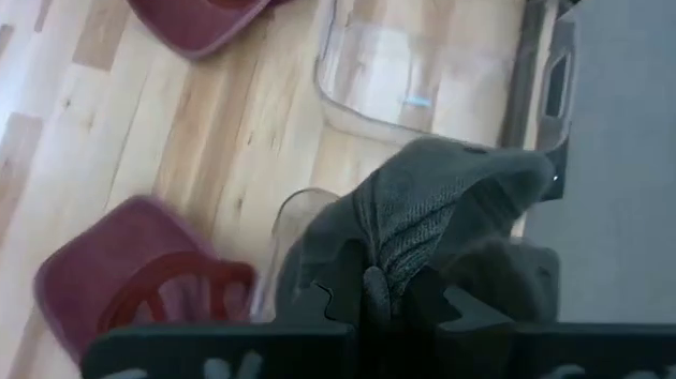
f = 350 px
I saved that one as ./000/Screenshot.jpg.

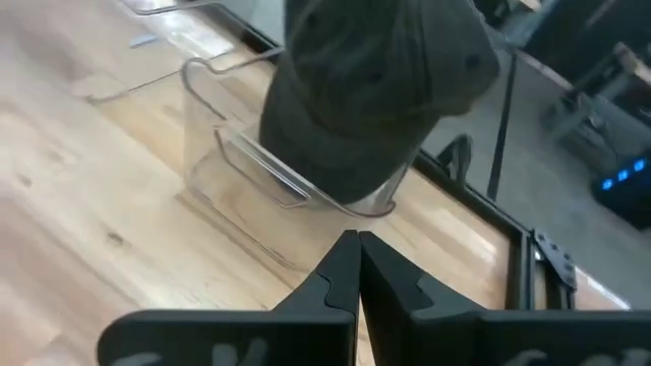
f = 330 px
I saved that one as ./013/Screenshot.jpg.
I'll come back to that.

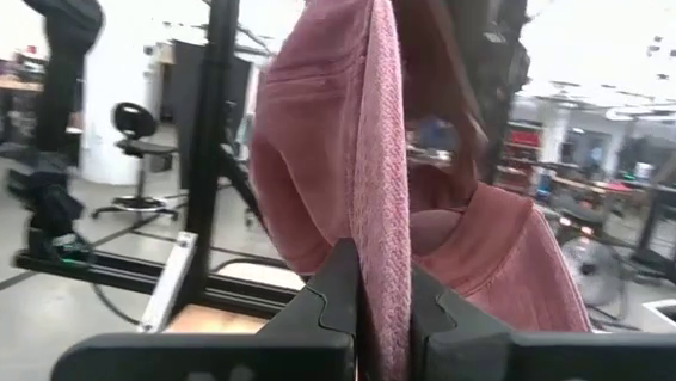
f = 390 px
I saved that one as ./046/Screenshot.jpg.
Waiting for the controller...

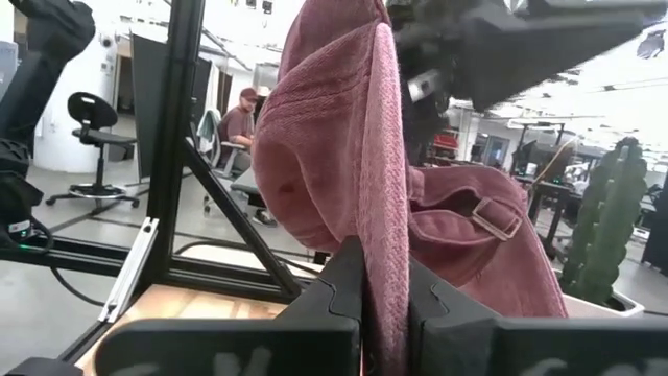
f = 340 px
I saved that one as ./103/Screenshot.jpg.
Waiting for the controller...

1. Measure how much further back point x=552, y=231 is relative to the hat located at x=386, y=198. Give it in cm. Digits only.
411.2
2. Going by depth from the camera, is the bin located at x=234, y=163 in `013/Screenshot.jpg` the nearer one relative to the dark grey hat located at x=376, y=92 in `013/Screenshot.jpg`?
no
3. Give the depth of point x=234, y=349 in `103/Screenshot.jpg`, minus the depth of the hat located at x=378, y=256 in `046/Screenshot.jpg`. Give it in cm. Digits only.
-4.1
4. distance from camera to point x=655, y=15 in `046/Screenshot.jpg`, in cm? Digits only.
361.0
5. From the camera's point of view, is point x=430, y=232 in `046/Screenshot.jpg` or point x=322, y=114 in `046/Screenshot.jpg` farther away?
point x=430, y=232 in `046/Screenshot.jpg`
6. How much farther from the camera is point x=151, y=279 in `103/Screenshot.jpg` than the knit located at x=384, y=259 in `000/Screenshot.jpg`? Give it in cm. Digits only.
43.6
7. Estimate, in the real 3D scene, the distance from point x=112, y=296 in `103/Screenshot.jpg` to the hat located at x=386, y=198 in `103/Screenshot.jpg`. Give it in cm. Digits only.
49.4
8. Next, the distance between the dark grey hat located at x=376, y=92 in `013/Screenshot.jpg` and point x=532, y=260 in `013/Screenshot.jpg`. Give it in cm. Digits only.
29.6
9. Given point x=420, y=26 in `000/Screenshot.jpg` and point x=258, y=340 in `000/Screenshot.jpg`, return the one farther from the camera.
point x=420, y=26 in `000/Screenshot.jpg`
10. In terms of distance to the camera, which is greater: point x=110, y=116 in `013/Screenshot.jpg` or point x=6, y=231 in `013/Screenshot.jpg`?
point x=110, y=116 in `013/Screenshot.jpg`
